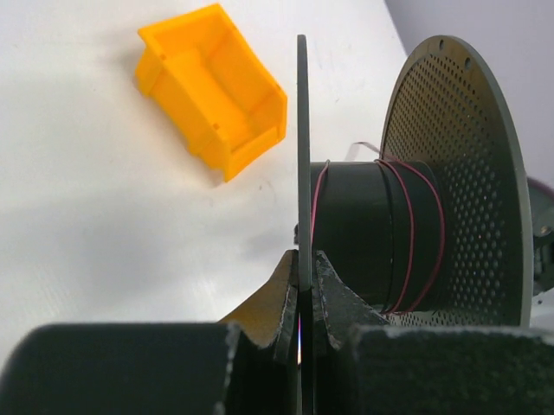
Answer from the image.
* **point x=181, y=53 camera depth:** 19.9 inches
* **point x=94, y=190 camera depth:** 16.2 inches
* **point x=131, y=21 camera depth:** 19.1 inches
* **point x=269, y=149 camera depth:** 20.1 inches
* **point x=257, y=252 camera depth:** 19.3 inches
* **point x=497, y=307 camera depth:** 4.8 inches
